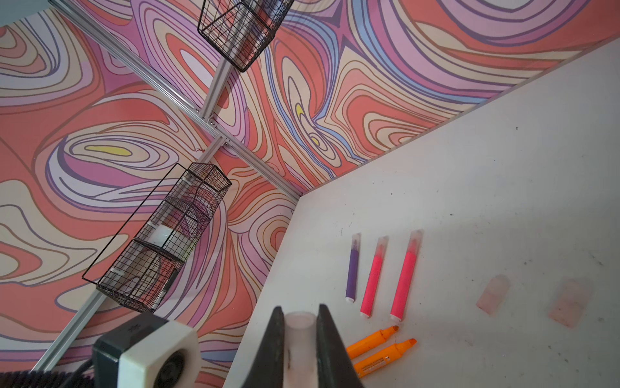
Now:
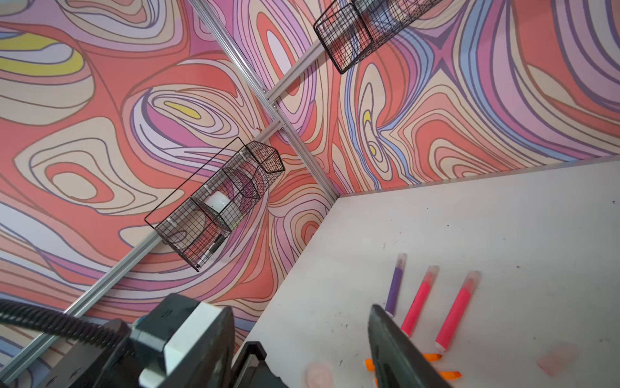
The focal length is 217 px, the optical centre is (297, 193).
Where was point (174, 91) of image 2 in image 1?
[94, 133]
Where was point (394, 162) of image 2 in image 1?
[337, 147]
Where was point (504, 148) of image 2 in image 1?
[424, 106]
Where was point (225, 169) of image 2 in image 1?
[169, 200]
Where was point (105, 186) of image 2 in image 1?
[28, 254]
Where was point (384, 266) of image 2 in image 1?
[342, 251]
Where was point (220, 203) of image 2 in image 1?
[163, 236]
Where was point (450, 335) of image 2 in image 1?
[403, 303]
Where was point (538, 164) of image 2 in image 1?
[456, 112]
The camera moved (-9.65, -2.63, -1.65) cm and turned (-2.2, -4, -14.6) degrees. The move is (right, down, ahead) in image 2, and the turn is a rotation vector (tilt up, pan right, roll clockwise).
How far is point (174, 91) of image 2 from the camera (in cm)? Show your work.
In image 1: (94, 133)
Lens distortion: small
Without the rotation = (94, 133) rotated by (2.2, 4, 14.6) degrees = (139, 82)
Shift in x = 139 - 174 = -35 px
Pixels from centre = 139 - 297 = -158 px
Depth = (focal length * move right - pixels from centre * move ahead) / shift = (217 * (-9.65) - (-158) * (-1.65)) / (-35) = (-2094.05 - 260.7) / (-35) = -2354.75 / (-35) = 67.3 cm
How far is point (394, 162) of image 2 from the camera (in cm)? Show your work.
In image 1: (337, 147)
Lens distortion: small
Without the rotation = (337, 147) rotated by (2.2, 4, 14.6) degrees = (365, 151)
Shift in x = 365 - 394 = -29 px
Pixels from centre = 365 - 297 = 68 px
Depth = (focal length * move right - pixels from centre * move ahead) / shift = (217 * (-9.65) - 68 * (-1.65)) / (-29) = (-2094.05 - (-112.2)) / (-29) = -1981.85 / (-29) = 68.3 cm
